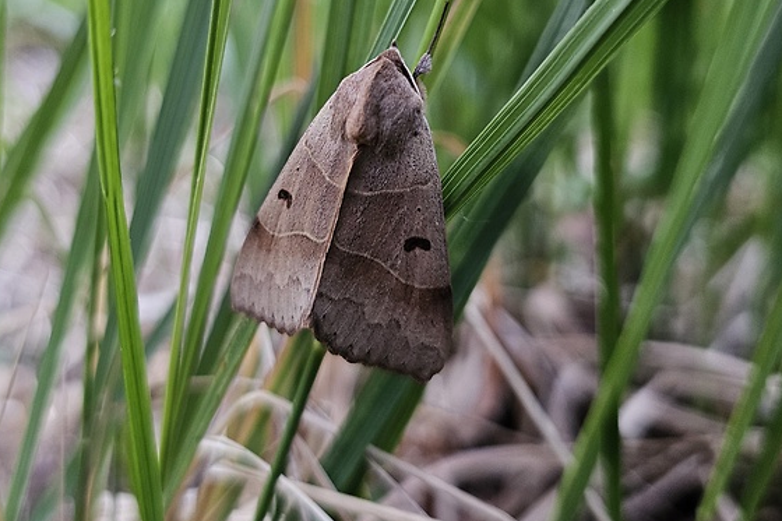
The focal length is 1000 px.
Q: How much jaw opening does the moth @ 358,231 require (mm)? A rough figure will do.
A: roughly 16 mm
Q: Please tell me how long the moth @ 358,231 is. Use mm. A rough figure will do.
A: roughly 26 mm
Q: Say the depth of the green grass blade @ 116,206. Use mm. A rough figure will do.
A: roughly 75 mm
